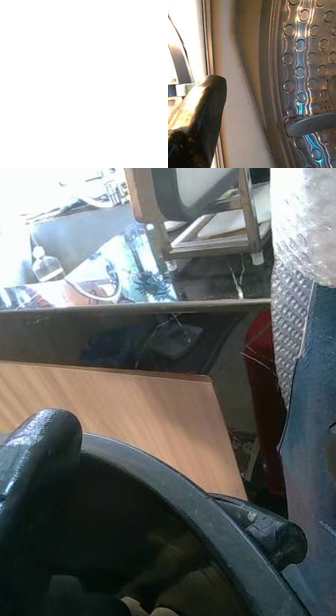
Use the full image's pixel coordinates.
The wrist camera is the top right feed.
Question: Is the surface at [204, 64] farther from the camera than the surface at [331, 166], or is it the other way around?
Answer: surface at [331, 166]

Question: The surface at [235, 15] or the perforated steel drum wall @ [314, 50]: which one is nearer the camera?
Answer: surface at [235, 15]

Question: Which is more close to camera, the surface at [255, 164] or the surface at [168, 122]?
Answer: surface at [168, 122]

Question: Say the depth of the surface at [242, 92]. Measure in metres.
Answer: 0.235

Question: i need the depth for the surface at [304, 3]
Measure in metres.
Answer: 0.349

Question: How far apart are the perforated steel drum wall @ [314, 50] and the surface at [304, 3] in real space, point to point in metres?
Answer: 0.104

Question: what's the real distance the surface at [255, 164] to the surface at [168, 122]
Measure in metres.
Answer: 0.189

